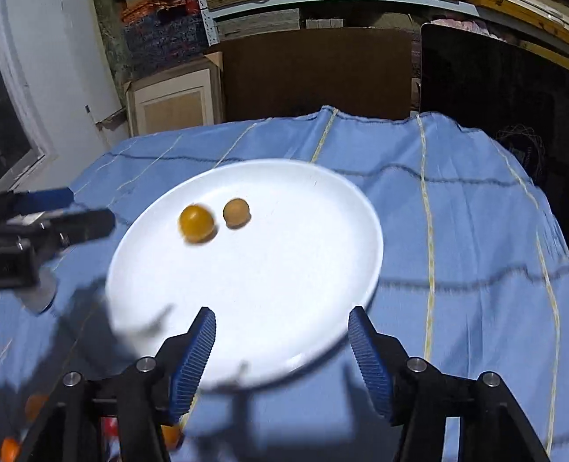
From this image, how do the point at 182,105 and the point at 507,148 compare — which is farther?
the point at 182,105

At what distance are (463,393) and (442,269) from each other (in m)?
0.18

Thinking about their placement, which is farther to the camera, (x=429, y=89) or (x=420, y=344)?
(x=429, y=89)

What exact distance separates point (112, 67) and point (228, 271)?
1631mm

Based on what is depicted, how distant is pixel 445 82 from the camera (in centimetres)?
78.2

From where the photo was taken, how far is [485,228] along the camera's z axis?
0.23 m

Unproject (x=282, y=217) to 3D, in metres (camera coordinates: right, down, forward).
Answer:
(-0.003, -0.015, 0.287)

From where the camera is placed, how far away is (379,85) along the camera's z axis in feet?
3.12

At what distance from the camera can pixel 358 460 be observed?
0.402ft

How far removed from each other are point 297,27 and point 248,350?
1.22 metres

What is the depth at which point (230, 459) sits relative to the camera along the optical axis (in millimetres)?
133

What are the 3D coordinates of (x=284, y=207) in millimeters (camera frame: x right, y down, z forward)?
(0, -25, 295)

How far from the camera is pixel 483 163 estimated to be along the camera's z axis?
0.31 metres

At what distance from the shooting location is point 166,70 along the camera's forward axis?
112.8cm

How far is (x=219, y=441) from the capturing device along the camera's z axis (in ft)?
0.47

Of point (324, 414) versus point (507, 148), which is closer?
point (324, 414)

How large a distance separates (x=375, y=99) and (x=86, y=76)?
147.4cm

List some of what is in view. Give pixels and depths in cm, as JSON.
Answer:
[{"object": "smaller tan fruit", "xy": [236, 212], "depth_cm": 27.8}]
